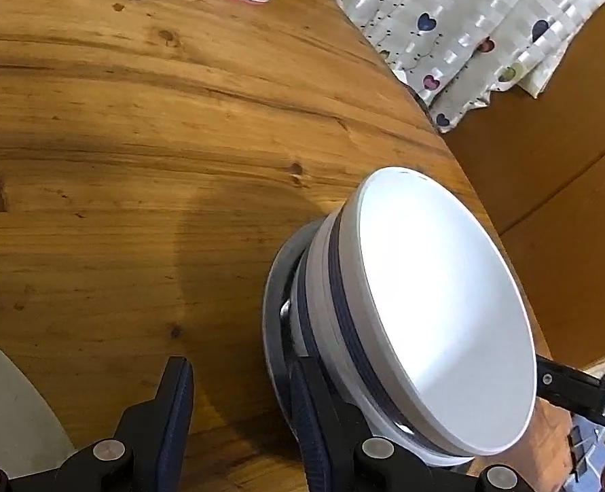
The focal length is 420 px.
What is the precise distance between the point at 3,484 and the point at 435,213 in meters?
0.169

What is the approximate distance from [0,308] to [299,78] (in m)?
0.292

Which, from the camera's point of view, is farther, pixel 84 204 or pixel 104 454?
pixel 84 204

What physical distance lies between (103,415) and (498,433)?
0.447 feet

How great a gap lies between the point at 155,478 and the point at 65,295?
0.095 m

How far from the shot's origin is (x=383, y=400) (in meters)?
0.111

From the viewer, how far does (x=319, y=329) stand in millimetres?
120

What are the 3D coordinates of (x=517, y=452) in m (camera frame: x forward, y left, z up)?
(0.249, -0.162, -0.145)

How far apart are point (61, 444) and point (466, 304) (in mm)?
150

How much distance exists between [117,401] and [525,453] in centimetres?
28.6

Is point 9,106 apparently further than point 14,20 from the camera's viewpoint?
No

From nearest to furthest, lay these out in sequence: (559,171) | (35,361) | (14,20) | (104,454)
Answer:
(104,454), (35,361), (14,20), (559,171)

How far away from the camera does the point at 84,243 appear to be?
0.499 ft

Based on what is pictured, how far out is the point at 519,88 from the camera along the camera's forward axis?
919 mm

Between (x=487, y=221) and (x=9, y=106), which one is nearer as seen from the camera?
(x=9, y=106)

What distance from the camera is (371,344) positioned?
0.360ft

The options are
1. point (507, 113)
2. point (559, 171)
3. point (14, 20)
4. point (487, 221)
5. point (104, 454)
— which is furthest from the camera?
point (507, 113)

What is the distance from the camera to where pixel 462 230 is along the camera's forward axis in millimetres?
175

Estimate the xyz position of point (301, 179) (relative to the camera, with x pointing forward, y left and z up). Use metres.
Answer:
(0.256, 0.000, 0.041)

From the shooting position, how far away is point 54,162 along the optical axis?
0.531 feet

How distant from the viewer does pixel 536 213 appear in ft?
3.044

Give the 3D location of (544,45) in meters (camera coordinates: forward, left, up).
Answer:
(0.795, -0.598, 0.473)

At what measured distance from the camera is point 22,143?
6.14 inches
